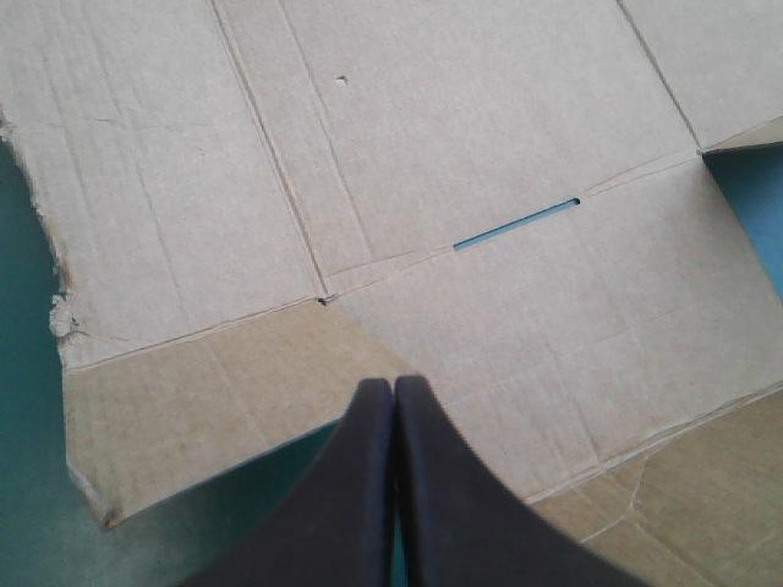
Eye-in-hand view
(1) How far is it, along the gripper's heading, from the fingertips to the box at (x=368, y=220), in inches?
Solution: 5.7 inches
